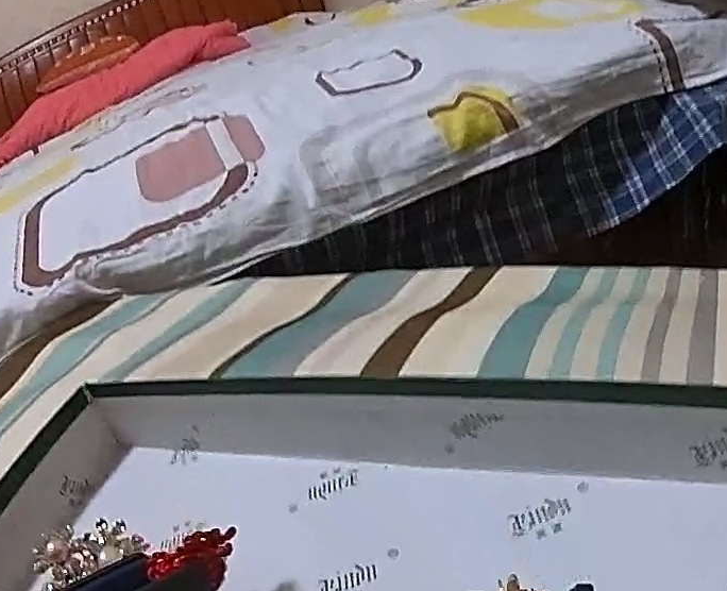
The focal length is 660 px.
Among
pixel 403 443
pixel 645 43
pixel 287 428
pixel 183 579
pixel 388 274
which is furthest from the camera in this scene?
pixel 645 43

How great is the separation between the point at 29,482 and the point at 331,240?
39.1 cm

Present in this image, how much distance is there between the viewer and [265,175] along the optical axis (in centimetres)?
60.7

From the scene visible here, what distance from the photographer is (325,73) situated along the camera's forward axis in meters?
0.752

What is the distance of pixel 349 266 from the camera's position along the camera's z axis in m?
0.613

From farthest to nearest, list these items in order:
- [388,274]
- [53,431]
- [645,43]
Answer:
[645,43] → [388,274] → [53,431]

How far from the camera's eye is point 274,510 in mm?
212

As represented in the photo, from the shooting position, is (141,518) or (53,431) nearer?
(141,518)

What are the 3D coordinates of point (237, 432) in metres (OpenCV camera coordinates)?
(-0.048, 0.049, 0.240)

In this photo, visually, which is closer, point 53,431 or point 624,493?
point 624,493

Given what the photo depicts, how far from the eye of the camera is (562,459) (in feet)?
0.597

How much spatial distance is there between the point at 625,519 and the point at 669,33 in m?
0.660

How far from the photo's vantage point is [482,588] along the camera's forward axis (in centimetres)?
16.0

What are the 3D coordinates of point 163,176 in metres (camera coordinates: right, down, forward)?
(-0.206, -0.126, 0.638)

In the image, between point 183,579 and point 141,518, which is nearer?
point 183,579

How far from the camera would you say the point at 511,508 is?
0.180m

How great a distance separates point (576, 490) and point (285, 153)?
1.668 feet

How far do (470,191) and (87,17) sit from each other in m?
2.258

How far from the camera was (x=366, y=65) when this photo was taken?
2.446 ft

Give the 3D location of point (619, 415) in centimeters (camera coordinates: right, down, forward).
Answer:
(7.0, 3.2, 16.8)

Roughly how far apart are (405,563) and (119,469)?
0.152 metres

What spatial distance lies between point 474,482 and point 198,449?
0.393 ft

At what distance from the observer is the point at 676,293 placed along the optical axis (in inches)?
11.16
